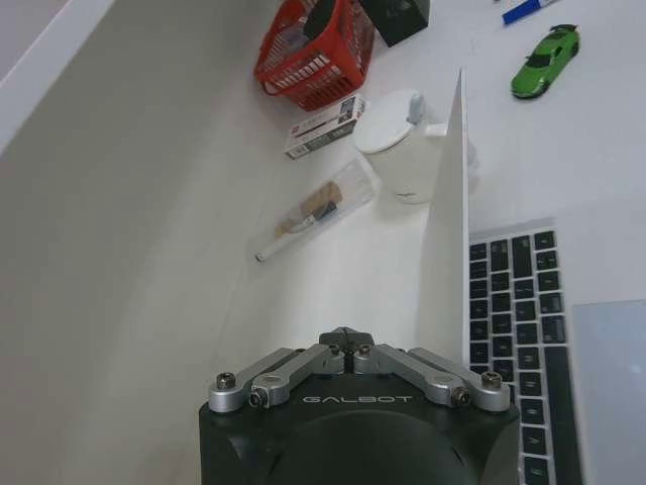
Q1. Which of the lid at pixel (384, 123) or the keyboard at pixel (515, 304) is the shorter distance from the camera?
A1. keyboard

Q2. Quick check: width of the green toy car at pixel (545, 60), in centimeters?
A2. 3.9

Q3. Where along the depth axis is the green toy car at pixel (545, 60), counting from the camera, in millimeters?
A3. 407

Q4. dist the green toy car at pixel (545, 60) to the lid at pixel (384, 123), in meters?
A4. 0.181

